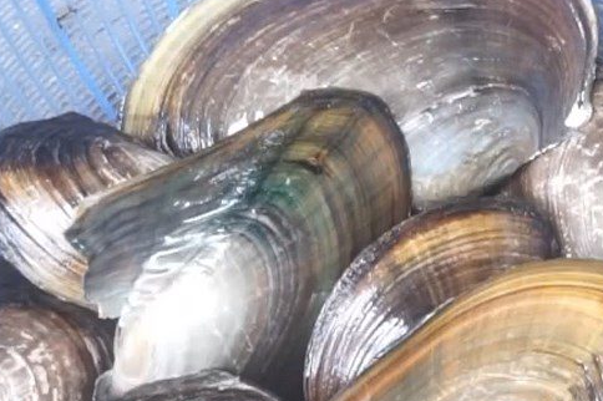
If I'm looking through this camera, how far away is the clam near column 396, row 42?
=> Depth: 70.0 cm.
